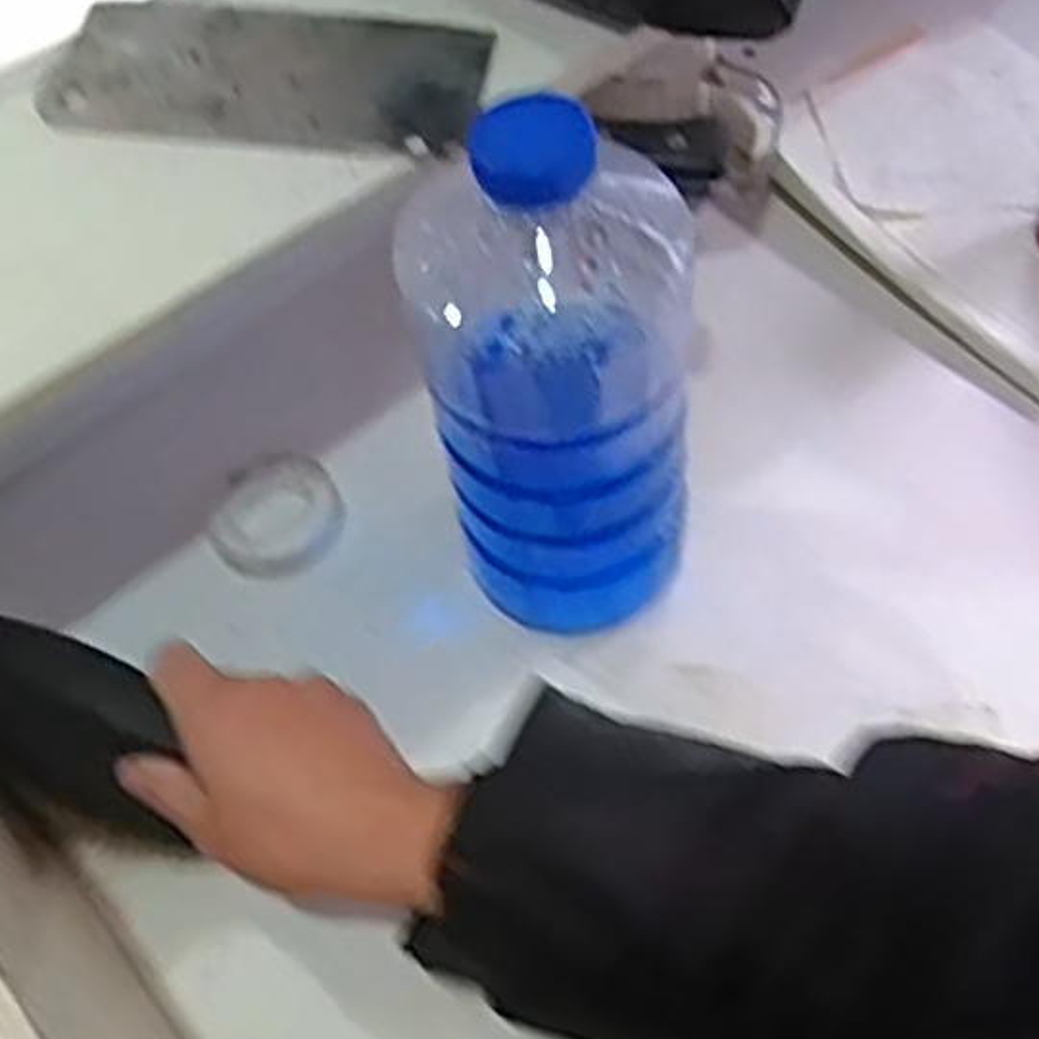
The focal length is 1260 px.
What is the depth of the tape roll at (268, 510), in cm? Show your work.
Edge pixels: (208, 519), (344, 519)
True span: about 6.5 cm
Apparent span = 344 - 208 = 136 px
Depth = focal length * true span / apparent span = 1260 * 6.5 / 136 = 60.2 cm
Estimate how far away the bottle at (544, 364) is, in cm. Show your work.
Edge pixels: (499, 102), (633, 619)
True span: about 20.8 cm
Apparent span = sqrt((633 - 499)^2 + (619 - 102)^2) = 534 px
Depth = focal length * true span / apparent span = 1260 * 20.8 / 534 = 49.1 cm
